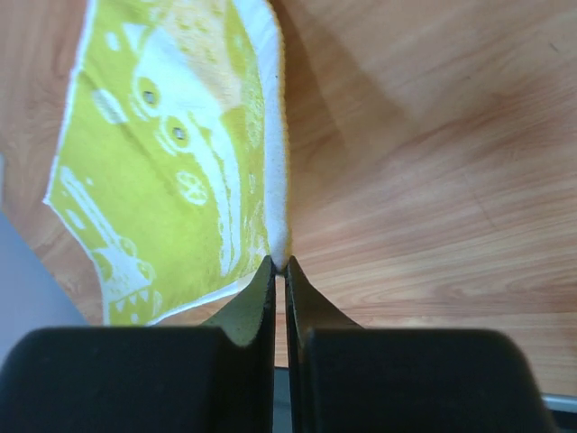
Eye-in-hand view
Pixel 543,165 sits 0.144m from the camera.
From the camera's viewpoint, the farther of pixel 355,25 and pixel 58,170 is pixel 58,170.
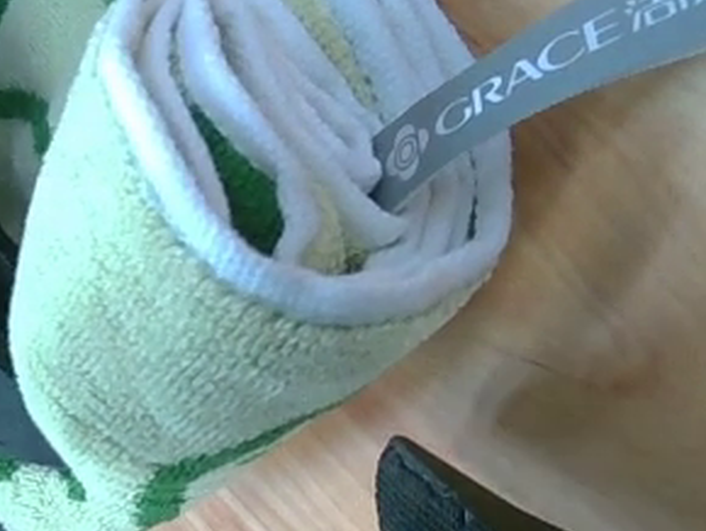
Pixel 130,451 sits 0.134m from the camera.
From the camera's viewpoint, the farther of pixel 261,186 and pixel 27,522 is pixel 27,522.
